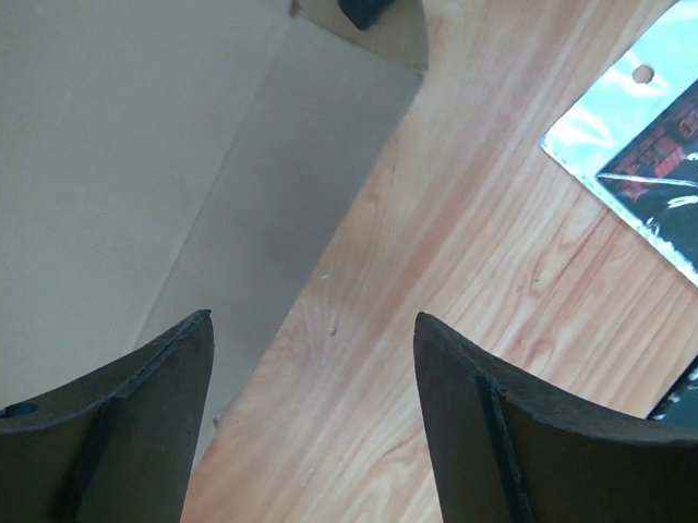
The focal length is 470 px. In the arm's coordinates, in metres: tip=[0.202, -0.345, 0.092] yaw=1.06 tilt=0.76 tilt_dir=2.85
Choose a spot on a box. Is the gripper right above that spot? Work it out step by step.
Box: at (113, 151)
Going straight down, the gripper lands at: (346, 277)
Offset right in the image ≈ -0.119 m
Offset up in the image ≈ 0.058 m
Image right, in the arm's axes = (cos(yaw), sin(yaw)) = (cos(1.06), sin(1.06)) = (0.489, 0.872)
Image up, in the arm's axes = (-sin(yaw), cos(yaw)) = (-0.872, 0.489)
Move = offset right * image right + offset up * image up = -0.119 * (0.489, 0.872) + 0.058 * (-0.872, 0.489) = (-0.109, -0.075) m
Target = tip + move = (0.202, -0.345) + (-0.109, -0.075) = (0.093, -0.420) m
Distance to move = sqrt((-0.109)^2 + (-0.075)^2) = 0.132 m
Lined up (within 0.02 m)? 0.132 >= 0.02, so no
